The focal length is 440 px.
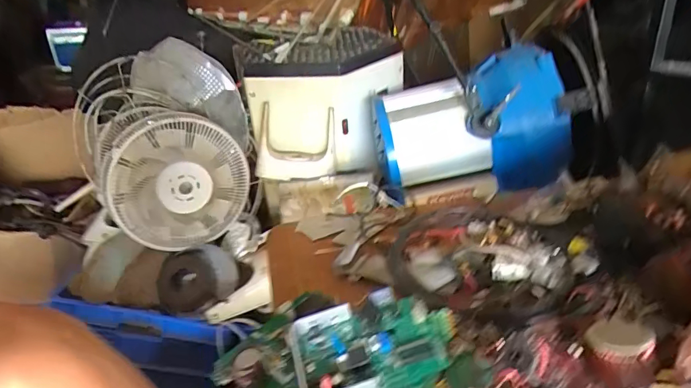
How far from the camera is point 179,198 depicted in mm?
1123

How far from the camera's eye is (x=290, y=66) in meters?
1.186

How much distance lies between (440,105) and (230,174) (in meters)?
0.582

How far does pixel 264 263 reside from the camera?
1.149m

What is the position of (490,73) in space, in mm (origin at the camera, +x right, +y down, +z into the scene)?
(354, -294, 1083)

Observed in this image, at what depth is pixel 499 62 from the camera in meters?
1.065

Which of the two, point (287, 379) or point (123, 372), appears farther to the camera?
point (287, 379)

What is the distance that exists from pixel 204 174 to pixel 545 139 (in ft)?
2.702

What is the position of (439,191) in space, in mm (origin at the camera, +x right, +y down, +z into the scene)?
(231, -5, 1093)

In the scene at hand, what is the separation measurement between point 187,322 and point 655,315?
0.947m

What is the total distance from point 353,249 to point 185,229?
70.6 cm

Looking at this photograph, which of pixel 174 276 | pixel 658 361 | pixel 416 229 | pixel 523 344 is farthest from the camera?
pixel 174 276

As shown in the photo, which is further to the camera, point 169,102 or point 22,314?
point 169,102

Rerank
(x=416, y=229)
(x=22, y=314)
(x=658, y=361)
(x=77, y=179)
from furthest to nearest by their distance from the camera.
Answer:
(x=77, y=179) > (x=416, y=229) > (x=658, y=361) > (x=22, y=314)

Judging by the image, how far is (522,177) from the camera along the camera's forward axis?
1075 mm

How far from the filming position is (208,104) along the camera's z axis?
133.8 cm

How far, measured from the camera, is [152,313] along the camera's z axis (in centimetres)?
109.5

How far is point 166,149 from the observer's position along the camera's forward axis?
45.70 inches

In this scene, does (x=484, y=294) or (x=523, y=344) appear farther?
(x=484, y=294)

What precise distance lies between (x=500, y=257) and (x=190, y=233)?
864 millimetres

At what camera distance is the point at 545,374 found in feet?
1.239

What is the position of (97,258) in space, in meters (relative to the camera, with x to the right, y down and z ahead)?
(-0.655, 0.172, 1.173)

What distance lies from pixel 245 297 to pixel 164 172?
376 millimetres
